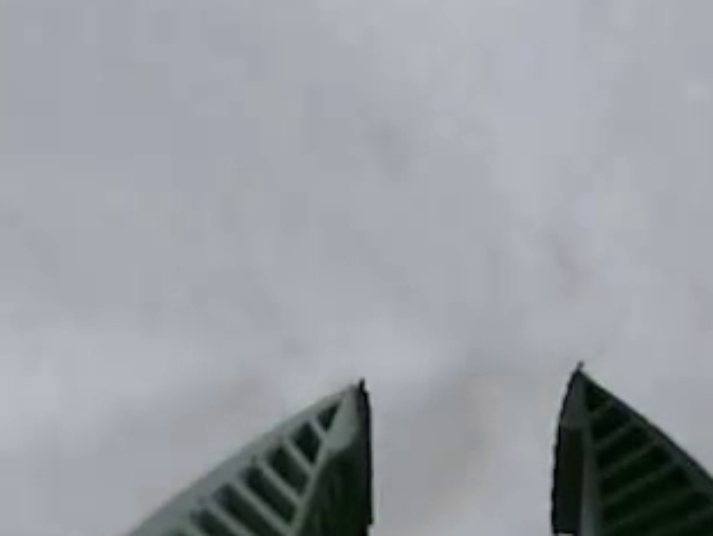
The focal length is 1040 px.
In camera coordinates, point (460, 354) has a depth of 5.4 inches.
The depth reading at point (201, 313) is 5.4 inches.
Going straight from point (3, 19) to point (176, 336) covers 1.8 inches.
